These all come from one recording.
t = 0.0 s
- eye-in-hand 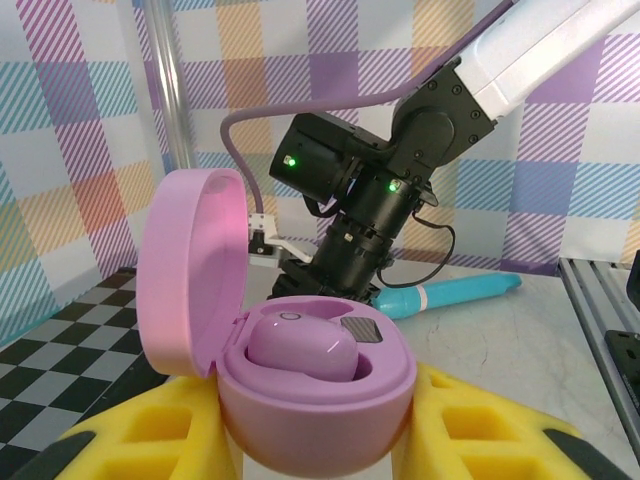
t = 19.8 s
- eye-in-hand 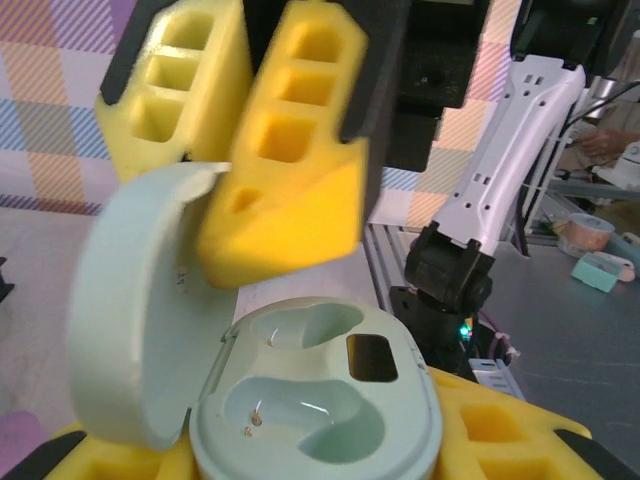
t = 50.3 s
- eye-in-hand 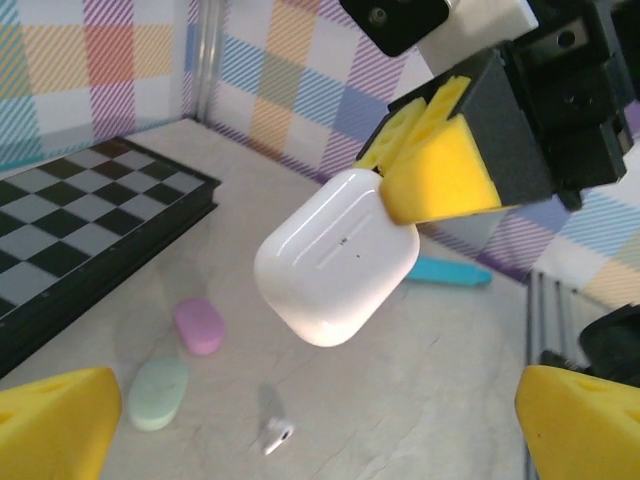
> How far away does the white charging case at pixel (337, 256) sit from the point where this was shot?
Estimated at 123 mm.
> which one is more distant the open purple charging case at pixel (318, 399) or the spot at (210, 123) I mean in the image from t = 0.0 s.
The spot at (210, 123) is more distant.
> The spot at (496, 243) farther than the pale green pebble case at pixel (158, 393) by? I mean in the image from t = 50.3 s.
That's about 396 mm.
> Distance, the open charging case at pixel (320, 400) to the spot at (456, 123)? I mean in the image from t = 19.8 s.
Estimated: 707 mm.
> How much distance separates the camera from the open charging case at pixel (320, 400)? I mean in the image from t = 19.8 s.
I'd estimate 64 mm.
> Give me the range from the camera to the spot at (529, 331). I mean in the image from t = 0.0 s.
It's 489 mm away.
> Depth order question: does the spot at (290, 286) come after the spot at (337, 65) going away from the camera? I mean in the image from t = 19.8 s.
Yes.
